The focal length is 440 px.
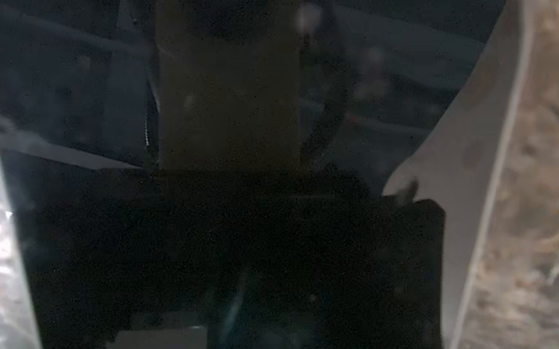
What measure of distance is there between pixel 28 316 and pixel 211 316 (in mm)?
34

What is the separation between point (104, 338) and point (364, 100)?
60 millimetres

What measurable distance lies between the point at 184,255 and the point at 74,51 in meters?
0.035

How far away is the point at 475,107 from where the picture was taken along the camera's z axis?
7.3cm

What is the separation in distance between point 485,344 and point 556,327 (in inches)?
0.53

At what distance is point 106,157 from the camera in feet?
0.221

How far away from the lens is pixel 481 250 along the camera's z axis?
8.2 cm

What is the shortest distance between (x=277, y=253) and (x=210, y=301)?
0.015 metres

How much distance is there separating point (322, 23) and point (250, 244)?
1.37 inches

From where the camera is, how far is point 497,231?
0.266 ft

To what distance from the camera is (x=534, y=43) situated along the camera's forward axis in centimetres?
7.2

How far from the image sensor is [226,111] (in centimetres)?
6.8

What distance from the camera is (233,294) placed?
7.7cm

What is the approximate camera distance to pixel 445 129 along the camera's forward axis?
0.074m

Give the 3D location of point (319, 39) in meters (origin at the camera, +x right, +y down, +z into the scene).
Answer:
(0.005, -0.018, 0.067)

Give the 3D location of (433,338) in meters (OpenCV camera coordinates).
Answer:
(0.029, 0.030, 0.086)

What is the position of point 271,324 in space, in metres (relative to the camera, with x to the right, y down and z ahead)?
(-0.002, 0.027, 0.080)

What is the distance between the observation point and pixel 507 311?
87 mm
